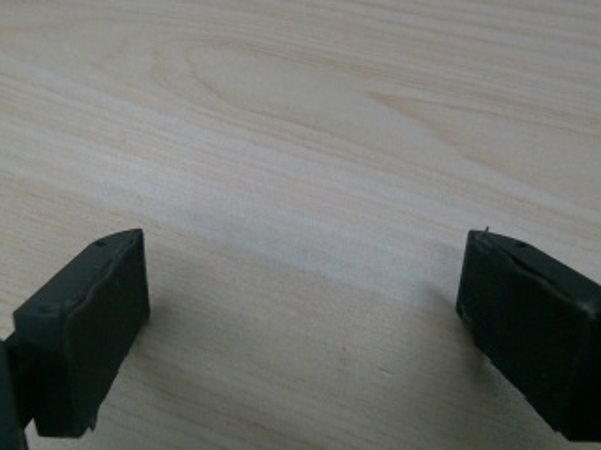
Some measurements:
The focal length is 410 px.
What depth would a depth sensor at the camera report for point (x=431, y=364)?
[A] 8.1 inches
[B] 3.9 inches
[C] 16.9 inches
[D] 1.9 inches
[B]
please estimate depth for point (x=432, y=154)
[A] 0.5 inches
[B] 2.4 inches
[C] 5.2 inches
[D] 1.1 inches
[C]
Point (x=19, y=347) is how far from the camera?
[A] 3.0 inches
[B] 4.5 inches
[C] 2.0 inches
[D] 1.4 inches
[C]
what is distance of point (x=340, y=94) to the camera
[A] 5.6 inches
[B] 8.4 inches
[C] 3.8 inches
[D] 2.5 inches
[A]
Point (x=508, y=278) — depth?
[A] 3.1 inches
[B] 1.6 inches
[A]
